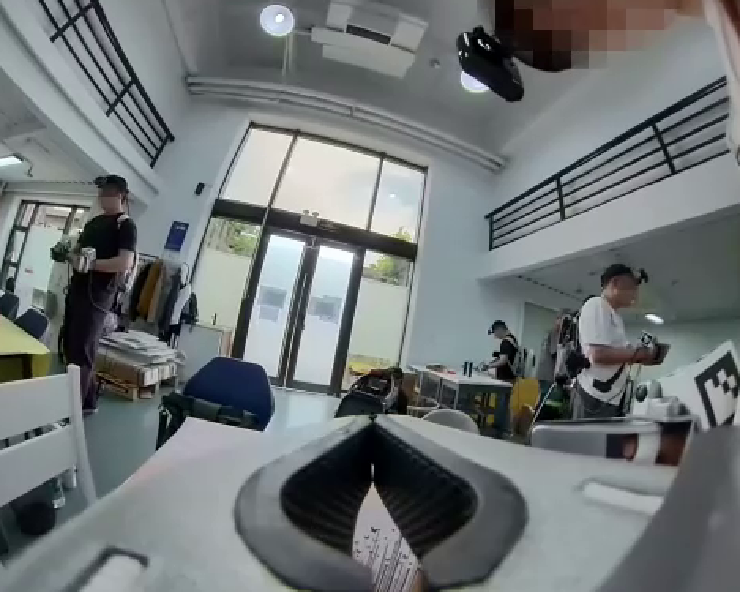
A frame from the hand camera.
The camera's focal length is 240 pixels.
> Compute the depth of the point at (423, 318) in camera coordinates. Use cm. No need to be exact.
That's 375 cm.
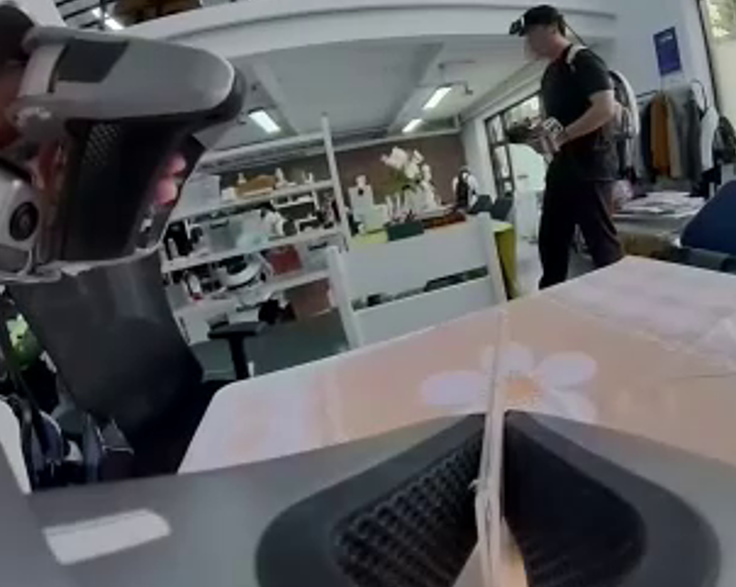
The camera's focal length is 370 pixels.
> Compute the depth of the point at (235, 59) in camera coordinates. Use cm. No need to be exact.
That's 297 cm.
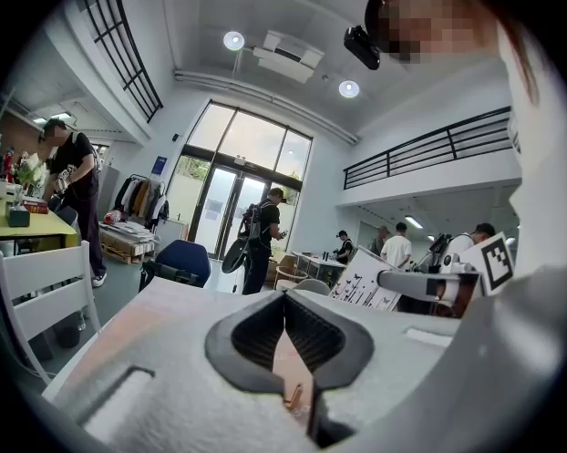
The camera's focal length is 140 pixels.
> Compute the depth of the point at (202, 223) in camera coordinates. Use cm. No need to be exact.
That's 322 cm.
